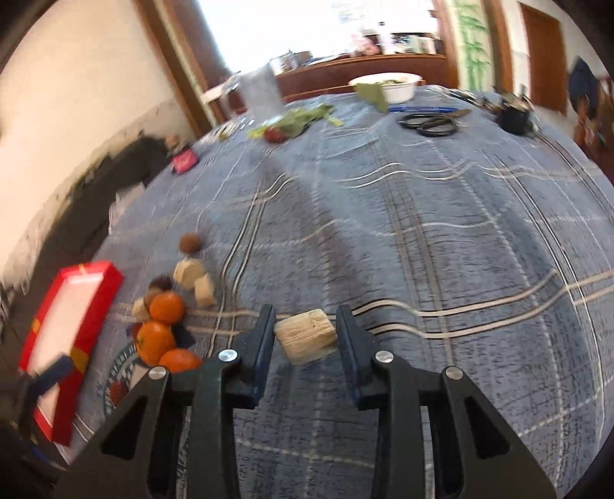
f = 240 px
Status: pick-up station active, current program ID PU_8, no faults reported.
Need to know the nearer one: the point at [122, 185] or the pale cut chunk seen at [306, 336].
The pale cut chunk seen at [306, 336].
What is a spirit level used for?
A spirit level is used to check whether a surface is perfectly horizontal or vertical.
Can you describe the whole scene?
A table covered with a blue cloth with pale wavy lines fills most of the view, and a dark gripper reaches in from the bottom with a pale chunk between its fingertips. On the left are orange round fruits, brown round items, more pale pieces and a red-edged container. At the far end are a clear jug, some greenery, dark-handled scissors and a white bowl, with a bright window behind.
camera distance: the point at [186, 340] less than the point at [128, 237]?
Yes.
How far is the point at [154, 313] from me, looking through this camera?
157 mm.
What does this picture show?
It shows a black two-fingered gripper around a pale chunk above a table with a blue patterned cloth, with orange fruits and other small items nearby.
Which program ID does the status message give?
The program ID is PU_8.
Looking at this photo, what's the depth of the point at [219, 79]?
1022 mm.
